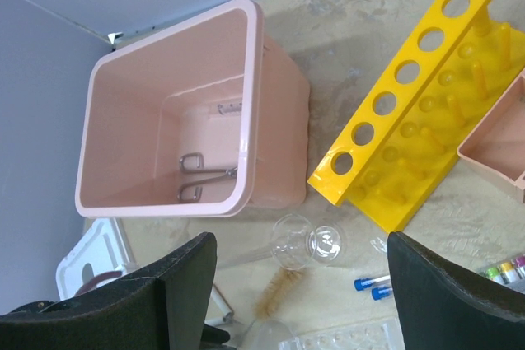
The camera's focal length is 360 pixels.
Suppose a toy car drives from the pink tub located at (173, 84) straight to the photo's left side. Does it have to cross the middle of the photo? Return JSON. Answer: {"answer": "no"}
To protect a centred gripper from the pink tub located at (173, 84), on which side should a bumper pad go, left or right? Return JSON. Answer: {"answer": "left"}
